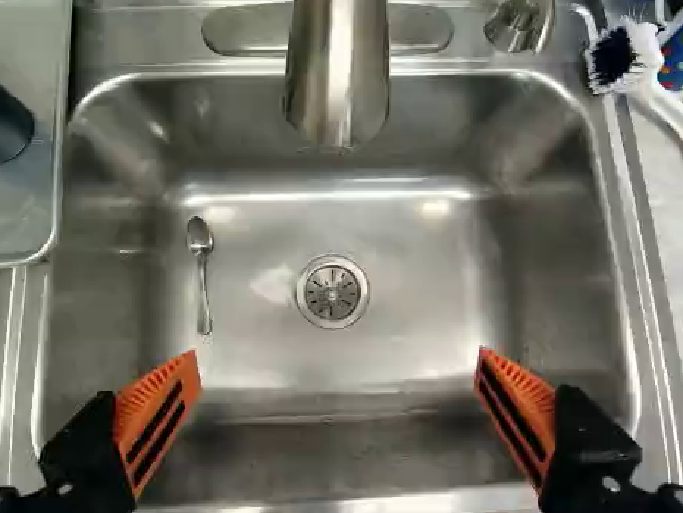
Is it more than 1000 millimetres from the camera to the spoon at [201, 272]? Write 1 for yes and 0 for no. 0
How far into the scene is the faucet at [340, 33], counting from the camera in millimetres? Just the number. 152
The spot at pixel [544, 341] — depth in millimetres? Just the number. 438
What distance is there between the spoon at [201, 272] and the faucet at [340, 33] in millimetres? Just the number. 446
